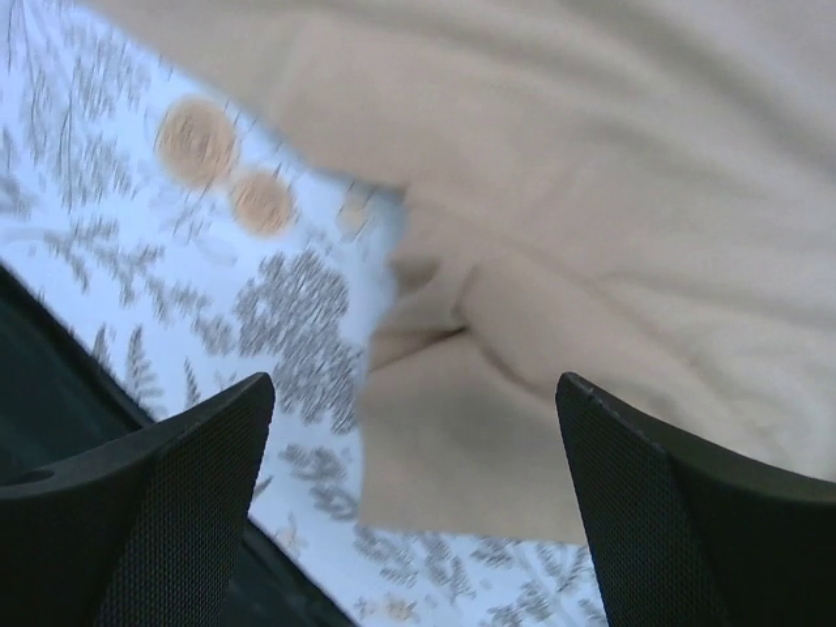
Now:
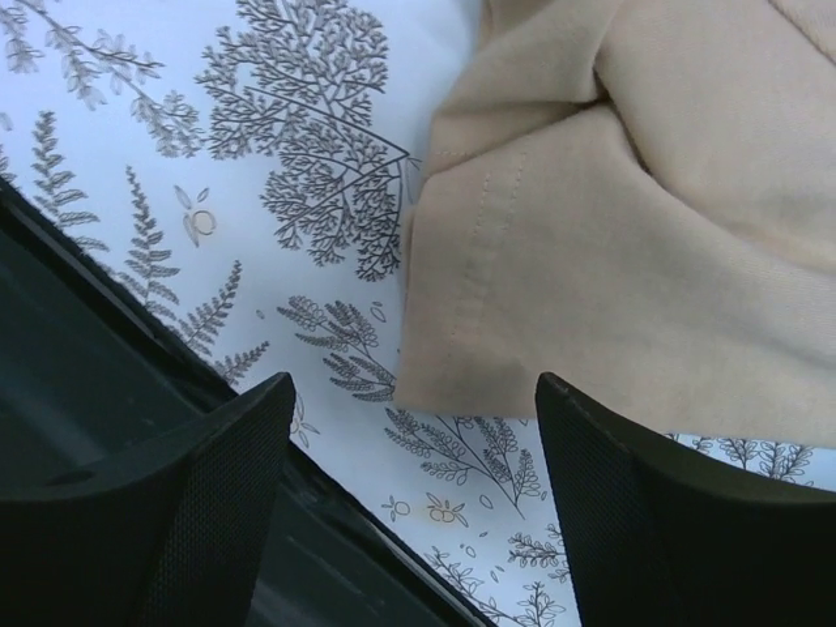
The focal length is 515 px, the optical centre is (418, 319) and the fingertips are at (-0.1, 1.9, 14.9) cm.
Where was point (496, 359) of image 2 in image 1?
[428, 487]
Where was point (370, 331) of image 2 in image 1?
[341, 468]
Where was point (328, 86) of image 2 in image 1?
[311, 314]
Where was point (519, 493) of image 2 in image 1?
[455, 593]
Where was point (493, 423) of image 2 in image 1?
[431, 536]
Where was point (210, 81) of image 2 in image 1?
[240, 311]
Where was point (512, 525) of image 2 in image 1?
[452, 621]
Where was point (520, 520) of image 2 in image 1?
[457, 617]
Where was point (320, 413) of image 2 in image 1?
[308, 530]
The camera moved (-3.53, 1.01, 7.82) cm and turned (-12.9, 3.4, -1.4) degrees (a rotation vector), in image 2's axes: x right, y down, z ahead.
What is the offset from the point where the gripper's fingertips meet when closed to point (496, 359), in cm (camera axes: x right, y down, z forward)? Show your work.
Match in image 1: (428, 487)
Lens distortion: small
Corrected for the turn = (428, 487) rotated by (12.9, -3.4, 1.4) degrees = (395, 365)
Disparity in x = 395 - 496 = -101 px
Pixels from centre = 395 - 418 = -23 px
Depth = (focal length · move right - pixels from centre · move ahead) / disparity = (515 · (-3.53) - (-23) · 7.82) / (-101) = (-1817.95 - (-179.86)) / (-101) = -1638.09 / (-101) = 16.2 cm
Right of the camera = (x - centre x) · depth / focal length = (496 - 418) · 16.2 / 515 = 2.5 cm
Down from the camera = (y - centre y) · depth / focal length = (359 - 319) · 16.2 / 515 = 1.3 cm
Offset = (right, down, depth) - fingertips = (2.5, 1.3, 16.2) - (-0.1, 1.9, 14.9) = (2.6, -0.6, 1.3) cm
If I closed now, would that point be between the fingertips? maybe
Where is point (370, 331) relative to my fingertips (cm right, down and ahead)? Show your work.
Match in image 1: (341, 468)
Lens distortion: small
Corrected for the turn = (341, 468) rotated by (12.9, -3.4, 1.4) degrees = (311, 347)
Disparity in x = 311 - 370 = -59 px
Pixels from centre = 311 - 418 = -107 px
Depth = (focal length · move right - pixels from centre · move ahead) / disparity = (515 · (-3.53) - (-107) · 7.82) / (-59) = (-1817.95 - (-836.74)) / (-59) = -981.21 / (-59) = 16.6 cm
Right of the camera = (x - centre x) · depth / focal length = (370 - 418) · 16.6 / 515 = -1.5 cm
Down from the camera = (y - centre y) · depth / focal length = (331 - 319) · 16.6 / 515 = 0.4 cm
Offset = (right, down, depth) - fingertips = (-1.5, 0.4, 16.6) - (-0.1, 1.9, 14.9) = (-1.4, -1.5, 1.7) cm
If I closed now, would that point be between the fingertips? no
